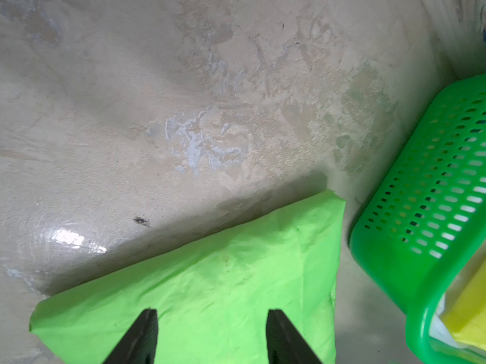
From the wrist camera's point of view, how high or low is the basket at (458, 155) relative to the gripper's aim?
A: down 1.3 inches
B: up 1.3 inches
B
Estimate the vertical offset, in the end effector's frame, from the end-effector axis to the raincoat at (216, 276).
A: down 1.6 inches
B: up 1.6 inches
A
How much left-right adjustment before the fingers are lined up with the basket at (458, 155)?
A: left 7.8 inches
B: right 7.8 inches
B
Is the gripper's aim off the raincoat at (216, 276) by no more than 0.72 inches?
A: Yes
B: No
B
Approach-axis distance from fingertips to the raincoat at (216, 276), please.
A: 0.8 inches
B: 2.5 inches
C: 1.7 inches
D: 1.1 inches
B
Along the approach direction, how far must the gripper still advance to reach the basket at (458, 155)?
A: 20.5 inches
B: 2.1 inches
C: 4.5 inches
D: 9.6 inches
C
